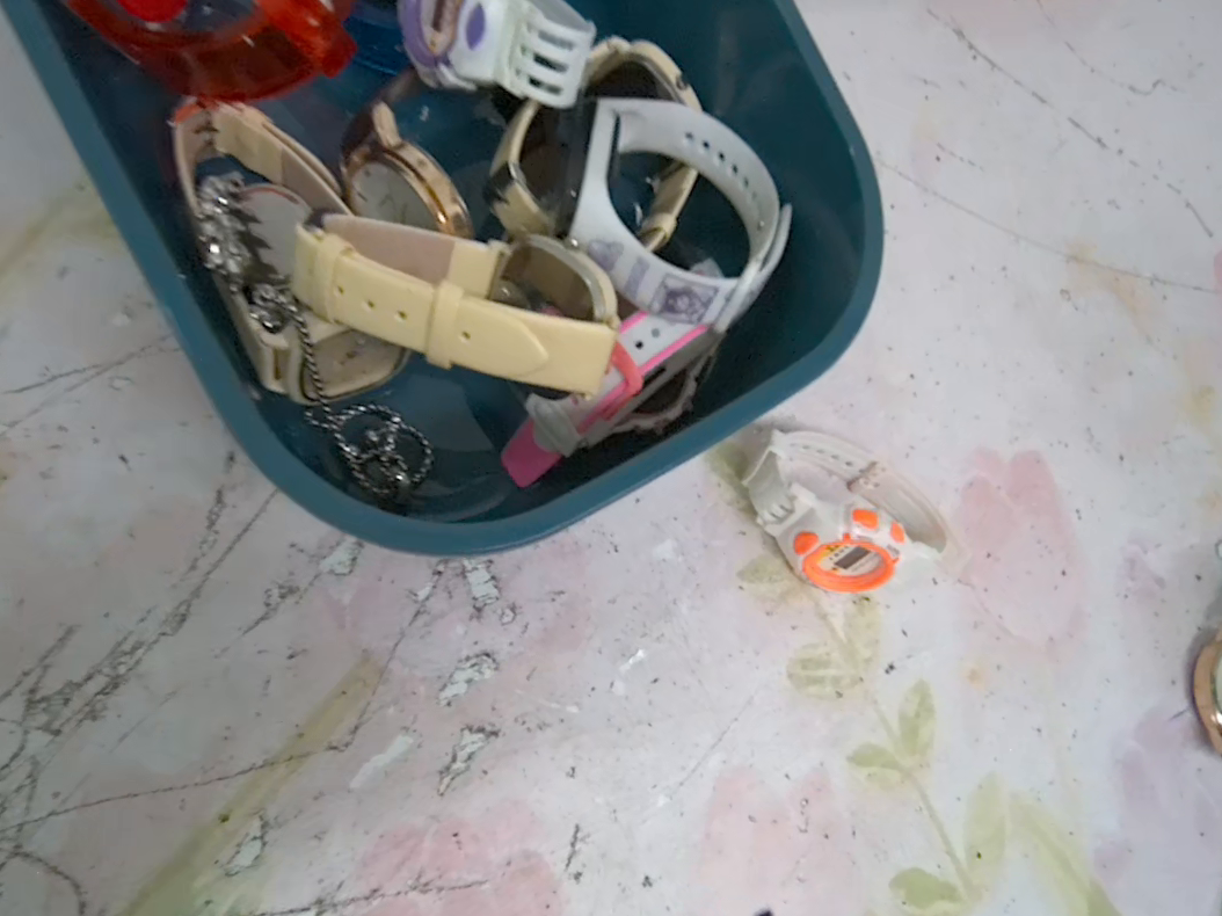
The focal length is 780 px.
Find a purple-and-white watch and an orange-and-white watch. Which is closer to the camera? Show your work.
Purple-and-white watch: pixel (492, 29), depth ≈ 17.6 cm
Orange-and-white watch: pixel (846, 517), depth ≈ 22.0 cm
Comparison: 17.6 < 22.0
Answer: purple-and-white watch
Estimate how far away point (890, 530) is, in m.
0.220
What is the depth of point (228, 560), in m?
0.200
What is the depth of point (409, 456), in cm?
21.5
